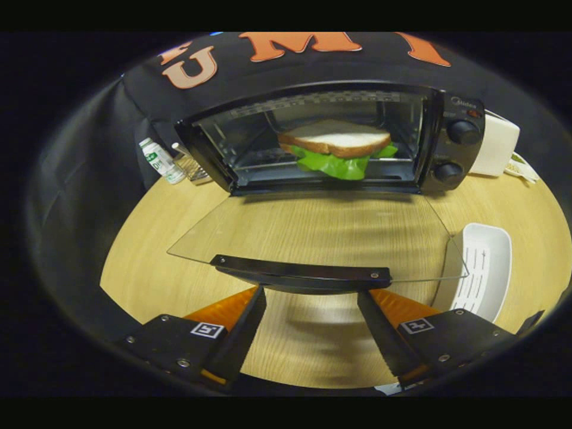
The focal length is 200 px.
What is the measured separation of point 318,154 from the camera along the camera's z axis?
0.212m

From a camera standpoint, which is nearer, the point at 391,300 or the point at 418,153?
the point at 391,300

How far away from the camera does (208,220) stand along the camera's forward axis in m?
0.360

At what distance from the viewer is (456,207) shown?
0.650 ft

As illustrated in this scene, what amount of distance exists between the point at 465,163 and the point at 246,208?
334mm

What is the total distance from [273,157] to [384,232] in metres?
0.248

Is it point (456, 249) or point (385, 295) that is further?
point (456, 249)

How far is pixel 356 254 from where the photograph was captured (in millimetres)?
224

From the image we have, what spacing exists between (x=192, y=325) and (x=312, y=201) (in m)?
0.250

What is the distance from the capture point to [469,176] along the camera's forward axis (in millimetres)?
207

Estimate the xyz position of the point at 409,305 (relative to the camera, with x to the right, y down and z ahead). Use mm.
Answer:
(72, 63, 87)

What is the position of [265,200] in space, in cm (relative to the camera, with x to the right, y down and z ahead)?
(-3.5, -2.7, 33.0)

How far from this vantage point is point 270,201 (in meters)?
0.325

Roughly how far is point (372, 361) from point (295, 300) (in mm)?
133

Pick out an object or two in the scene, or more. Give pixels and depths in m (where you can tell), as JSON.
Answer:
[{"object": "white tray", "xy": [483, 268]}, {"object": "wooden table", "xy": [310, 339], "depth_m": 0.185}, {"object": "white box", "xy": [498, 146]}, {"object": "black toaster oven", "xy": [447, 143], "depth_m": 0.133}, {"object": "small white bottle", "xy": [161, 159], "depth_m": 0.463}]

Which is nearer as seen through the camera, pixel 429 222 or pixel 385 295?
pixel 385 295

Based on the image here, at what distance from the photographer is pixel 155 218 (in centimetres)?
46.7

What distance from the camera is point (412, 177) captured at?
0.213 meters
